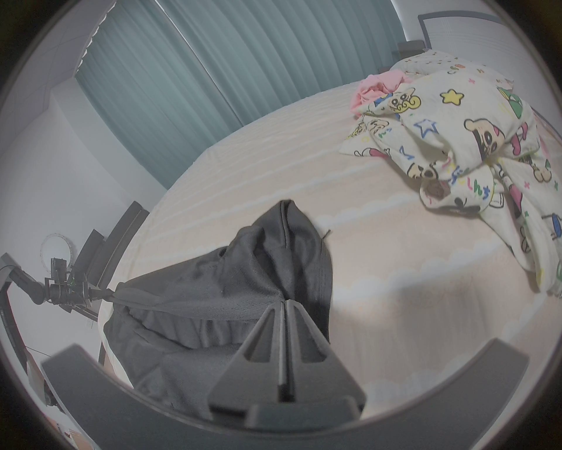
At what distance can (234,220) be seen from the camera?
240 millimetres

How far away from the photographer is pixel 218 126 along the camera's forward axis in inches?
52.42

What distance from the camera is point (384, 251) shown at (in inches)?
4.41

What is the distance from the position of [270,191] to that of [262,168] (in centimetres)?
9.8

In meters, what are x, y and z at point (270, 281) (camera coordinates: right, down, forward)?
(-0.009, 0.045, 0.119)

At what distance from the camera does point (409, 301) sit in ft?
0.27

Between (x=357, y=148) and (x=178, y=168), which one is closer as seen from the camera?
(x=357, y=148)

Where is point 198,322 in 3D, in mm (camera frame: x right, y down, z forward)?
(-92, 108, 138)

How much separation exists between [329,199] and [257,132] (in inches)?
23.99

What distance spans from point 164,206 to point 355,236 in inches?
31.54

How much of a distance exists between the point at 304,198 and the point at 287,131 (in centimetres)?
34.2

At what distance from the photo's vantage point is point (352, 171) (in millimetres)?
189

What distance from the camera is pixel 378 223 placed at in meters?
0.13

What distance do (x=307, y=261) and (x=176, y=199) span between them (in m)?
0.65

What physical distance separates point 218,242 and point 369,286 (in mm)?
206

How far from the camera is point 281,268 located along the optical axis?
0.12m

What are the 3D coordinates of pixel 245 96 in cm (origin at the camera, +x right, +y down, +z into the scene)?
(-32.1, -115.0, 108.8)

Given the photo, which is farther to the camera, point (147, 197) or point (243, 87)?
point (147, 197)

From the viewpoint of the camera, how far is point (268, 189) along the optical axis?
0.25m

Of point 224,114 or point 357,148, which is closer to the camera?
point 357,148

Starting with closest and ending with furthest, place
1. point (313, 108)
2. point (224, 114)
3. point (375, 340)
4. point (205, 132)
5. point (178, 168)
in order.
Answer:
1. point (375, 340)
2. point (313, 108)
3. point (224, 114)
4. point (205, 132)
5. point (178, 168)

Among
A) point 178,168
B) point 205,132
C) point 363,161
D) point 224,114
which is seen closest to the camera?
point 363,161

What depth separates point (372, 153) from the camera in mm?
186
